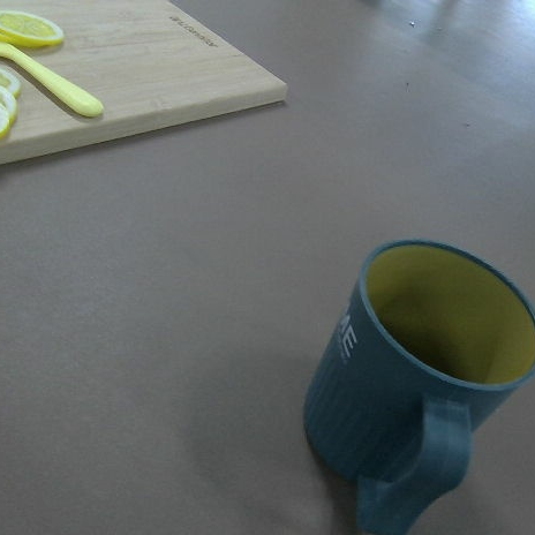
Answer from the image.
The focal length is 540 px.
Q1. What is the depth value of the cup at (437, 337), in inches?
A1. Around 10.8 in.

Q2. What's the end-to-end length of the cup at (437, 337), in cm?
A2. Around 12.0 cm.

